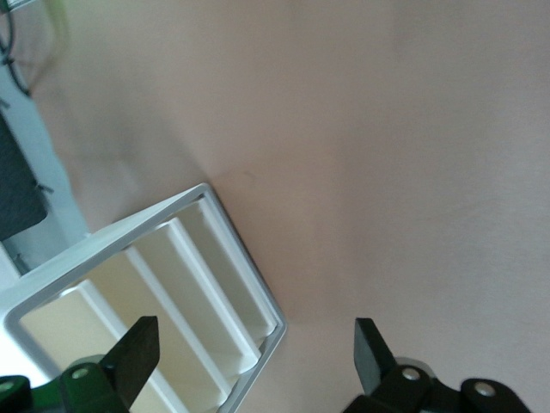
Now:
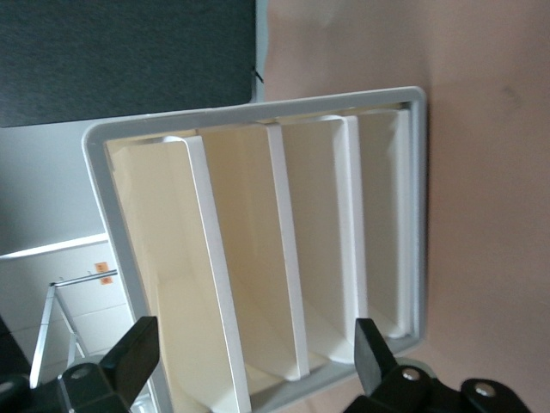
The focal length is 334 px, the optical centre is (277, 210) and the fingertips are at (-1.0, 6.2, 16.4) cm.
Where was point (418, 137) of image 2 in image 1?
[217, 209]
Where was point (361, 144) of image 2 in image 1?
[186, 229]
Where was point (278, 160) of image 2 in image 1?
[143, 267]
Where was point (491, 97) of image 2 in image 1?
[241, 177]
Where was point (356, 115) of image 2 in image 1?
[176, 216]
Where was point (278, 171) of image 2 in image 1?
[146, 274]
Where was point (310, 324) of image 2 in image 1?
[218, 362]
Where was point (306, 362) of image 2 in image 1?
[227, 386]
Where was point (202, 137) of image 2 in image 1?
[88, 279]
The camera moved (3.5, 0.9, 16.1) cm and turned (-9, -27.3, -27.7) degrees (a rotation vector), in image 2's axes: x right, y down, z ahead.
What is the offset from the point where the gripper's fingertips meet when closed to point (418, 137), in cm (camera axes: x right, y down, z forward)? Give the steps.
In image 1: (217, 209)
Lens distortion: small
Corrected for the turn = (217, 209) rotated by (9, 27.3, 27.7) degrees = (395, 167)
Shift in y = 167 − 137 = 30 px
Pixels from centre = 167 − 210 = -43 px
Depth = (focal length × move down − pixels from centre × move ahead) / shift = (334 × 0.9 − (-43) × 16.1) / 30 = (300.6 − (-692.3)) / 30 = 992.9 / 30 = 33.1 cm
Right of the camera = (x − centre x) × depth / focal length = (418 − 277) × 33.1 / 334 = 14.0 cm
Down from the camera = (y − centre y) × depth / focal length = (137 − 210) × 33.1 / 334 = -7.2 cm
From the fingertips = (right, down, depth) − fingertips = (14.0, -7.2, 33.1) − (-1.0, 6.2, 16.4) = (15.0, -13.4, 16.7) cm
If I closed now, would that point be between the fingertips? no
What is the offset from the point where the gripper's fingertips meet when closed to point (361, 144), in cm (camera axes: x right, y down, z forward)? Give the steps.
In image 1: (186, 229)
Lens distortion: small
Corrected for the turn = (186, 229) rotated by (9, 27.3, 27.7) degrees = (357, 172)
Shift in y = 172 − 144 = 28 px
Pixels from centre = 172 − 210 = -38 px
Depth = (focal length × move down − pixels from centre × move ahead) / shift = (334 × 0.9 − (-38) × 16.1) / 28 = (300.6 − (-611.8)) / 28 = 912.4 / 28 = 32.6 cm
Right of the camera = (x − centre x) × depth / focal length = (361 − 277) × 32.6 / 334 = 8.2 cm
Down from the camera = (y − centre y) × depth / focal length = (144 − 210) × 32.6 / 334 = -6.4 cm
From the fingertips = (right, down, depth) − fingertips = (8.2, -6.4, 32.6) − (-1.0, 6.2, 16.4) = (9.2, -12.6, 16.2) cm
If I closed now, would that point be between the fingertips? no
